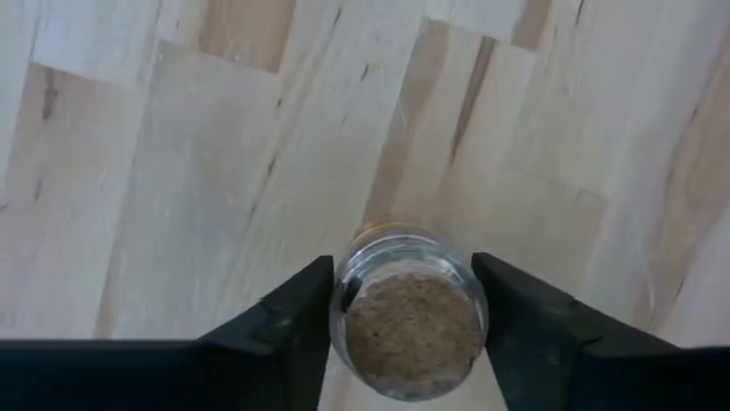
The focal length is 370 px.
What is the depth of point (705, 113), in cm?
13.3
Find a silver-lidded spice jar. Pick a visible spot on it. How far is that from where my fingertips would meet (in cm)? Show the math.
Where the fingertips would meet: at (401, 273), depth ≈ 11.0 cm
Silver-lidded spice jar: at (408, 315), depth ≈ 8.0 cm
Forward = object depth - fingertip depth = 8.0 - 11.0 = -3.0 cm
Right of the fingertips ≈ -0.1 cm
Down from the fingertips ≈ 0.4 cm
Total distance = sqrt(forward^2 + right^2 + down^2) = sqrt((-3.0)^2 + (-0.1)^2 + 0.4^2) = 3.0 cm
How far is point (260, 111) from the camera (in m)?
0.13
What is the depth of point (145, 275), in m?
0.14
